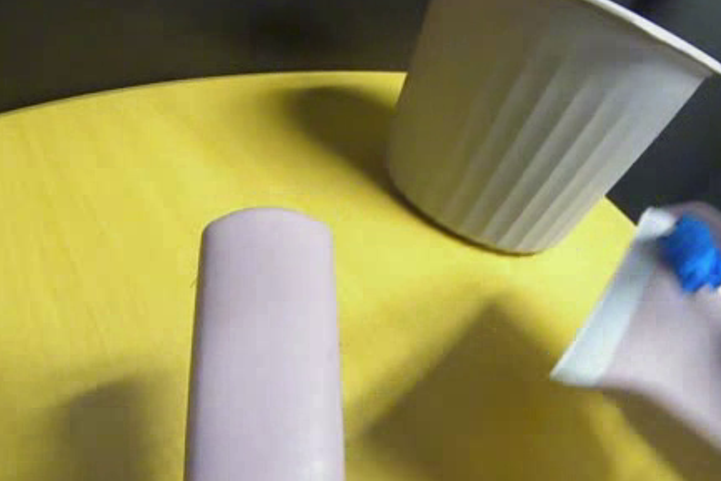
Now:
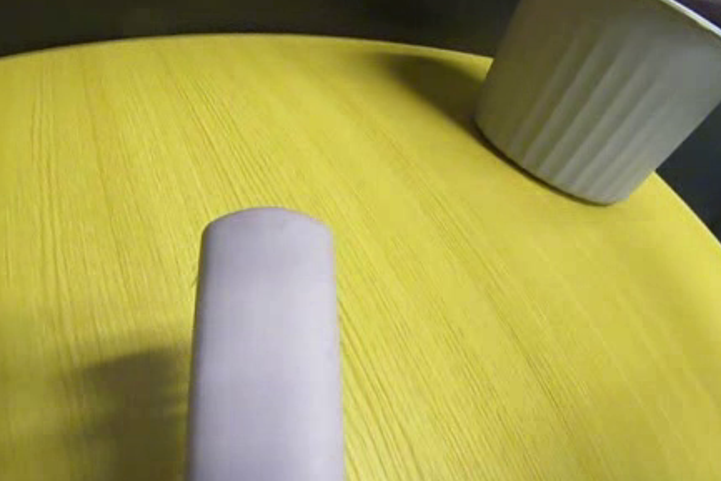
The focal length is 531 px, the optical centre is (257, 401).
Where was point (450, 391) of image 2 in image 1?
out of view
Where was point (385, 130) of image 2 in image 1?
[276, 198]
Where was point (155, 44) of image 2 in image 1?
[14, 116]
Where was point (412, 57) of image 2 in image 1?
[311, 89]
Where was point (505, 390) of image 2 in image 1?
out of view
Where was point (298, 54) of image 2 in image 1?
[175, 105]
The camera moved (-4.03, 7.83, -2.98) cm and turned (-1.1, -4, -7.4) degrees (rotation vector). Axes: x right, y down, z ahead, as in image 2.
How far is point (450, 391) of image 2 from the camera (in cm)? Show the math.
Same point in image 1: out of view, so can't triangulate
Depth by eye ~ 23.8 cm
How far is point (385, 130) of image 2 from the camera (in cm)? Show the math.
Same point in image 1: (276, 198)
Lens distortion: too large to triangulate
Depth by eye ~ 32.9 cm
